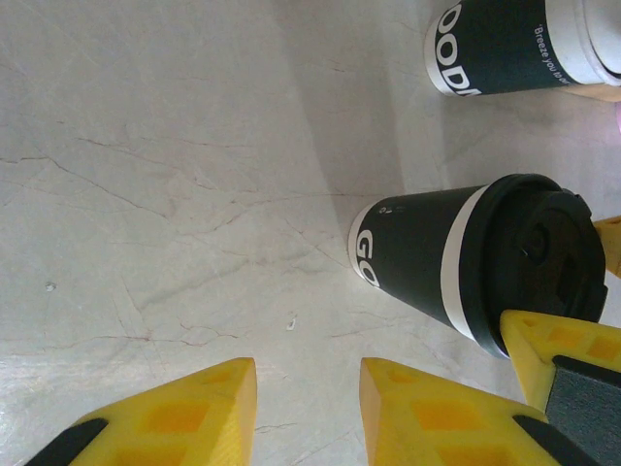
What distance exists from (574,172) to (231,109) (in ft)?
1.24

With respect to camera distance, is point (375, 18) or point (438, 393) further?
point (375, 18)

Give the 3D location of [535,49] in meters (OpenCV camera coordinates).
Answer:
(0.128, -0.103, 0.209)

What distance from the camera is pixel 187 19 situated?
198 mm

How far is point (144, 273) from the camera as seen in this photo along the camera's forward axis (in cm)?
20.2

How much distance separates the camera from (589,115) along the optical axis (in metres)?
0.40

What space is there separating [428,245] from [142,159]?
149 mm

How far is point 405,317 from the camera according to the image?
0.30 m

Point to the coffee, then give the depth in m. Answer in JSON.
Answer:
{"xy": [427, 258], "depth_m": 0.179}

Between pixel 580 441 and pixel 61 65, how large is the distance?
256 mm

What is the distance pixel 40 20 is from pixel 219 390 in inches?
7.39

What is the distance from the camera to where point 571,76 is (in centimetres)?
21.1

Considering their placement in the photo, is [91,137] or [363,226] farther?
[363,226]

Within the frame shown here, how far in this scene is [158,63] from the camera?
0.19 meters

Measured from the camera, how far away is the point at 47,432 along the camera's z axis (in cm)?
18.8

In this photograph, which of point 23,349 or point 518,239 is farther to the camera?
point 23,349

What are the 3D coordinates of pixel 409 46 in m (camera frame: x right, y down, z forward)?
(0.075, -0.135, 0.272)

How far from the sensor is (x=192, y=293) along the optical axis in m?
0.22
